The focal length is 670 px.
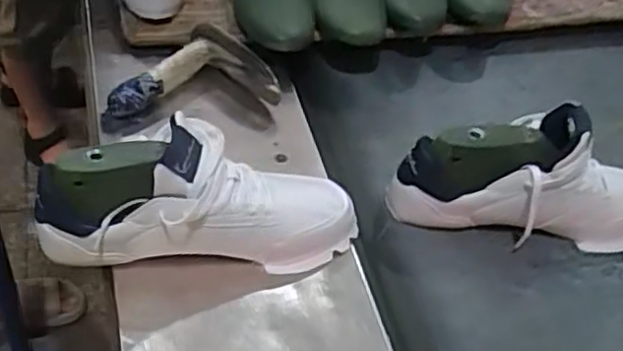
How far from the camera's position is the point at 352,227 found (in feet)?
2.174

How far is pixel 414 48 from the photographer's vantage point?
36.69 inches

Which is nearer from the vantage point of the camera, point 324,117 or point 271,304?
point 271,304

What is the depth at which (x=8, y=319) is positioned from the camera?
4.092 feet

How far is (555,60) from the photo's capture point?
97.1 cm

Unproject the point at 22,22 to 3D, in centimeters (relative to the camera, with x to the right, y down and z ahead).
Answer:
(-55.1, -28.9, 124.9)

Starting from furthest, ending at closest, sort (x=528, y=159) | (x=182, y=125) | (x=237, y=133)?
(x=237, y=133)
(x=528, y=159)
(x=182, y=125)

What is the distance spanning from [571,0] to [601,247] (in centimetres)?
41.7

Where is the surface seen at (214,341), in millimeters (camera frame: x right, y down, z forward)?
(-86, 146, 570)

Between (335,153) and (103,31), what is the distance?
0.334 metres

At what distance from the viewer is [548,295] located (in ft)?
2.385

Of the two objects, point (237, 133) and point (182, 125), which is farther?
point (237, 133)

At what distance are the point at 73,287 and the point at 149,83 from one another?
74.6 centimetres

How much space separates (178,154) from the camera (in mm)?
539

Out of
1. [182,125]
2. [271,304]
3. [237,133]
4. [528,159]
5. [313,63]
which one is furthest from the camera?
[313,63]

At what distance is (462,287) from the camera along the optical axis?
28.17 inches

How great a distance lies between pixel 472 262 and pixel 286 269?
0.700 feet

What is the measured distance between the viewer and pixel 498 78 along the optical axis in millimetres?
952

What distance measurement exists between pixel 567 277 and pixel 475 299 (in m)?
0.108

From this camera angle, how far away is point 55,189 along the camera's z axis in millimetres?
546

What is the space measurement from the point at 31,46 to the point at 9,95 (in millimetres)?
522

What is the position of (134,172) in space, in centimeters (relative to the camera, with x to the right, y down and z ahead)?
(-14.9, -0.3, 54.7)
